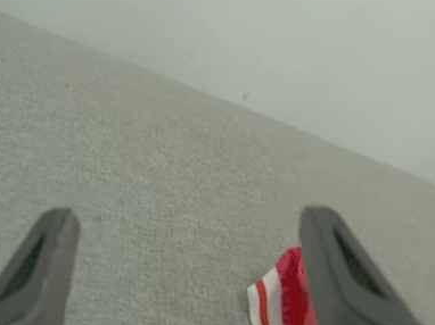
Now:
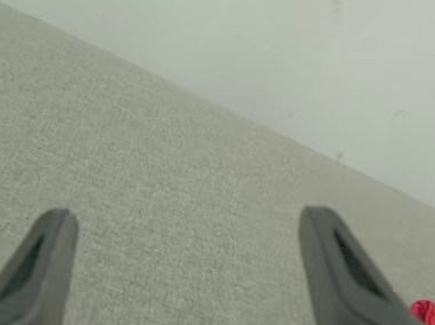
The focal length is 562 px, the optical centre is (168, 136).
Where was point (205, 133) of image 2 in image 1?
[67, 82]
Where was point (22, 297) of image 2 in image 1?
on the gripper
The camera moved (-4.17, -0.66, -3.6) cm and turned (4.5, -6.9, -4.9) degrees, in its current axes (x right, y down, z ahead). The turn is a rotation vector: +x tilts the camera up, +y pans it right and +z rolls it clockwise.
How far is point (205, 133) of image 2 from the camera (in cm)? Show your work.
In image 1: (67, 82)
Lens distortion: small
Corrected for the turn = (67, 82) rotated by (-4.5, 6.9, 4.9) degrees = (139, 121)
Shift in x = 139 - 205 = -66 px
Pixels from centre = 139 - 168 = -29 px
Depth = (focal length · move right - pixels from centre · move ahead) / shift = (562 · (-4.17) - (-29) · (-3.6)) / (-66) = (-2343.54 - 104.4) / (-66) = -2447.94 / (-66) = 37.1 cm
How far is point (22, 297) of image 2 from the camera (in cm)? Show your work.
In image 1: it moves with the camera, so can't triangulate
Depth ≈ 8.1 cm
